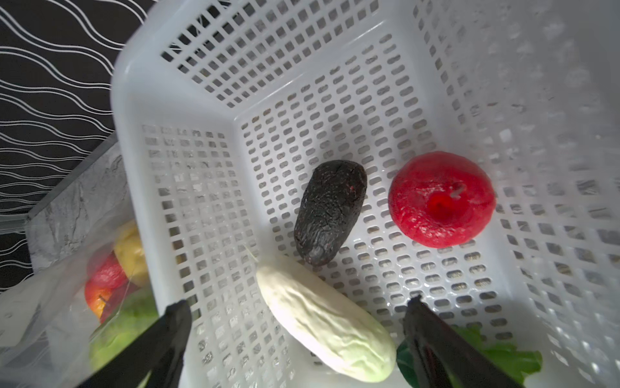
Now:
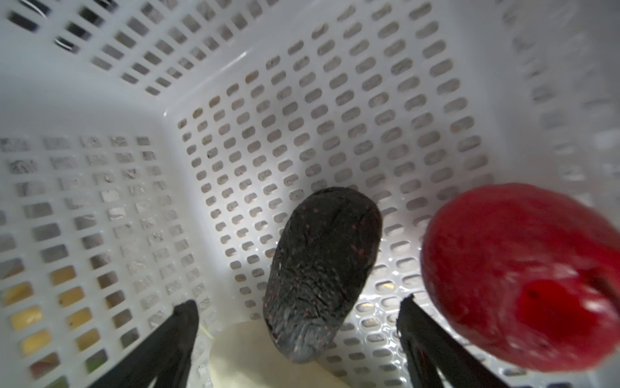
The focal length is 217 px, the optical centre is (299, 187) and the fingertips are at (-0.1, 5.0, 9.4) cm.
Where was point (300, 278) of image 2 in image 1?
[317, 203]
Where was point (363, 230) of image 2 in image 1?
[353, 176]
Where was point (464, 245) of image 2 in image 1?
[404, 179]
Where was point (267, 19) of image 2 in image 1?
[303, 63]
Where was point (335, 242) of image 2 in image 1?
[337, 182]
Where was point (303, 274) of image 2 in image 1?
[319, 200]
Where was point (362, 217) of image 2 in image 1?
[353, 170]
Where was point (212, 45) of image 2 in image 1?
[270, 78]
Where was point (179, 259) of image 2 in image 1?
[238, 211]
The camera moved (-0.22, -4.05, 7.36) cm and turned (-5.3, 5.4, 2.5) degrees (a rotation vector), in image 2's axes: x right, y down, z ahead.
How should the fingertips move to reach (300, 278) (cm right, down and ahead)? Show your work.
Match in image 1: (317, 203)
Lens distortion: small
Without the rotation = (317, 203) rotated by (5.3, -5.4, -2.5) degrees = (297, 183)
Parallax in y = 183 - 278 = -95 px
Pixels from centre = 183 - 187 = -4 px
Depth = (focal length · move down - pixels from centre · move ahead) / parallax = (217 · (-4.05) - (-4) · 7.36) / (-95) = (-878.85 - (-29.44)) / (-95) = -849.41 / (-95) = 8.9 cm
Right of the camera ≈ 0.1 cm
Down from the camera ≈ 3.5 cm
Offset = (right, down, depth) - fingertips = (0.1, 3.5, 8.9) - (-0.1, 5.0, 9.4) = (0.2, -1.5, -0.5) cm
Between the fingers? maybe
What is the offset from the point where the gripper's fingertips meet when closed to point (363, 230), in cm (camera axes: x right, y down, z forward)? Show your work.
Match in image 1: (353, 176)
Lens distortion: small
Without the rotation = (353, 176) rotated by (5.3, -5.4, -2.5) degrees = (331, 154)
Parallax in y = 154 - 230 = -76 px
Pixels from centre = 154 - 187 = -33 px
Depth = (focal length · move down - pixels from centre · move ahead) / parallax = (217 · (-4.05) - (-33) · 7.36) / (-76) = (-878.85 - (-242.88)) / (-76) = -635.97 / (-76) = 8.4 cm
Right of the camera = (x - centre x) · depth / focal length = (363 - 299) · 8.4 / 217 = 2.5 cm
Down from the camera = (y - centre y) · depth / focal length = (230 - 187) · 8.4 / 217 = 1.7 cm
Offset = (right, down, depth) - fingertips = (2.5, 1.7, 8.4) - (-0.1, 5.0, 9.4) = (2.6, -3.3, -1.0) cm
Between the fingers? no
